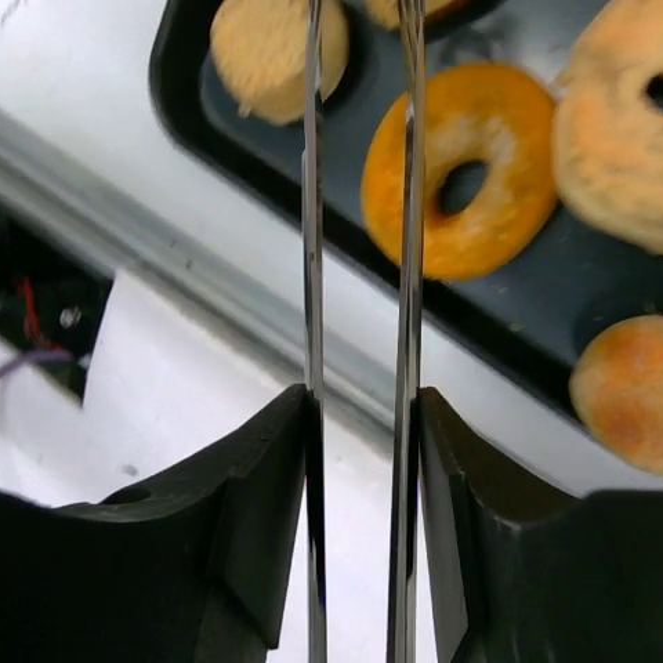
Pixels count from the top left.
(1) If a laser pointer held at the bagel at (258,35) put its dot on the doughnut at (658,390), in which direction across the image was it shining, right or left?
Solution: Right.
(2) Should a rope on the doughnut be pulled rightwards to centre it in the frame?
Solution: No.
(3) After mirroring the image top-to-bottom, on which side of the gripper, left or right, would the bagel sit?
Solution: Left.
